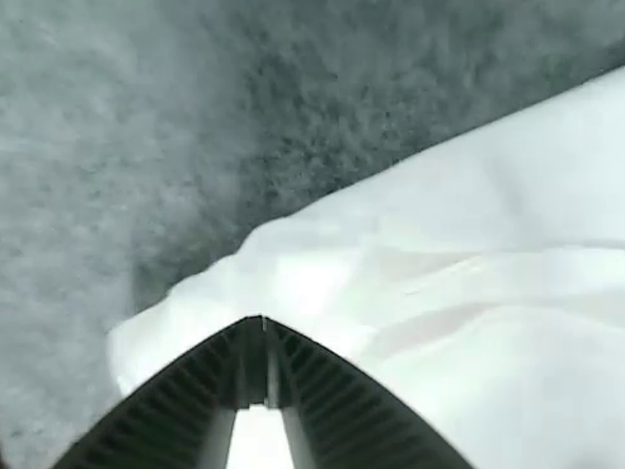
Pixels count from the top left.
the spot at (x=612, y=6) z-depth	0.144 metres
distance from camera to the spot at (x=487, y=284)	0.165 metres
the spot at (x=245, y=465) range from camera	0.179 metres
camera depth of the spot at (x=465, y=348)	0.167 metres
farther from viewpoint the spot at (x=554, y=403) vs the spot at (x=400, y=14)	the spot at (x=554, y=403)
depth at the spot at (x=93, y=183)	0.156 metres
